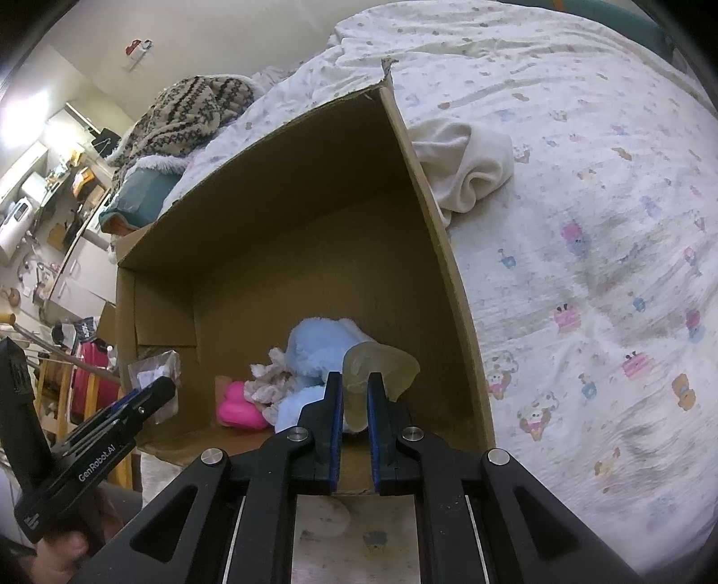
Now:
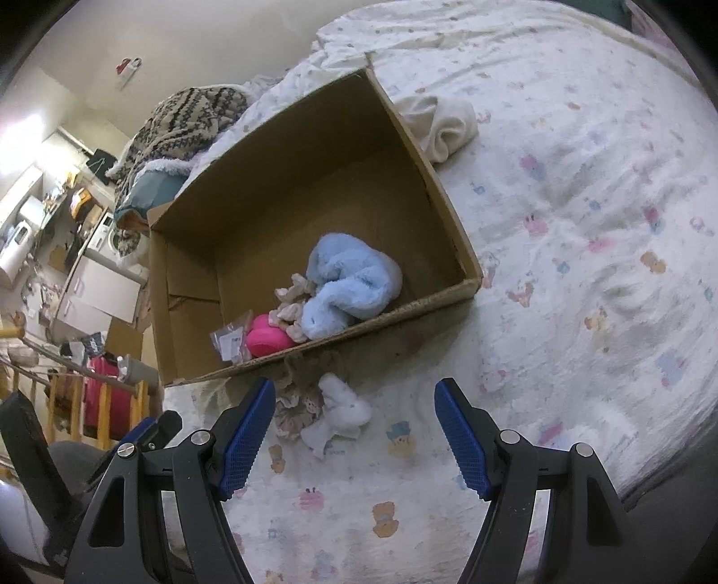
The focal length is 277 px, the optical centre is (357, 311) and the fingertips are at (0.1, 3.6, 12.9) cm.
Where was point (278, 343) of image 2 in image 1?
[252, 425]
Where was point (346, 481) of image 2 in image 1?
[320, 567]
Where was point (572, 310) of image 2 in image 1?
[586, 457]
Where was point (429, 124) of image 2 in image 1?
[457, 162]
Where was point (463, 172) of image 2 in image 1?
[490, 232]
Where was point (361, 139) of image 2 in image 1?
[367, 177]
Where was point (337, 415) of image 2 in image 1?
[312, 524]
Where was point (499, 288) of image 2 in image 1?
[512, 403]
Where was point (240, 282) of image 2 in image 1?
[219, 329]
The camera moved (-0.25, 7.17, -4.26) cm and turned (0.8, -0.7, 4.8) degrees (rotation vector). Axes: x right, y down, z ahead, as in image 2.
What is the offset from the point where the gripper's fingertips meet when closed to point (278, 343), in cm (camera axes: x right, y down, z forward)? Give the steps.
In image 1: (252, 425)
Lens distortion: too large to triangulate
Depth ≈ 24.6 cm
Right of the camera ≈ -7.2 cm
Down from the camera ≈ 3.0 cm
From the fingertips = (right, down, depth) - fingertips = (-7.2, 3.0, 24.6) - (0.1, 3.6, 12.9) = (-7.3, -0.6, 11.7) cm
Between the fingers? no
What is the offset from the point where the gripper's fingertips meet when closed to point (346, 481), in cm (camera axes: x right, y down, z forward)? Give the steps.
In image 1: (320, 567)
Lens distortion: too large to triangulate
Depth ≈ 18.5 cm
Right of the camera ≈ -0.8 cm
Down from the camera ≈ 13.1 cm
From the fingertips = (right, down, depth) - fingertips = (-0.8, 13.1, 18.5) - (0.1, 3.6, 12.9) = (-0.9, 9.5, 5.6) cm
Between the fingers? no
